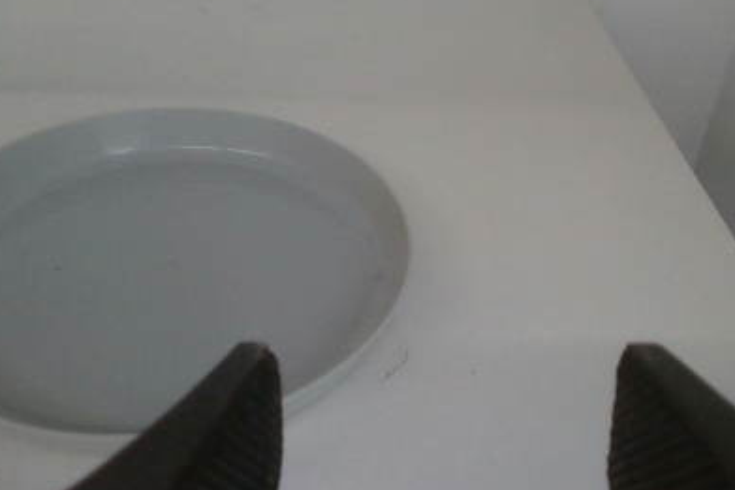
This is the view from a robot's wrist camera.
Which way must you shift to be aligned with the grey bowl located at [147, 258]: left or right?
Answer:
From what I can see, left.
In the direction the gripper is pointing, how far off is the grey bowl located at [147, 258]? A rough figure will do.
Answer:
21 centimetres along the approach axis.
